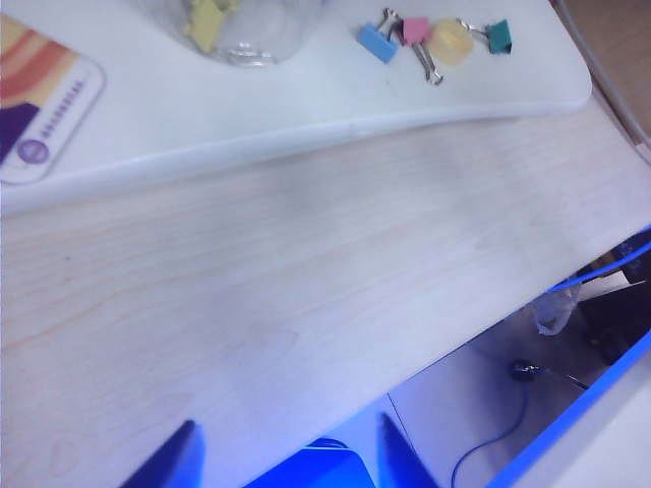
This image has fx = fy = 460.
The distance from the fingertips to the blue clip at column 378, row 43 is 11 in.
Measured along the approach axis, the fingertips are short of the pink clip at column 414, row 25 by 11 in.
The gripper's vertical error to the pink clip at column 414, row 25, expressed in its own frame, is 2 in up.
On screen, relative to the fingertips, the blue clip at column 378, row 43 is higher.
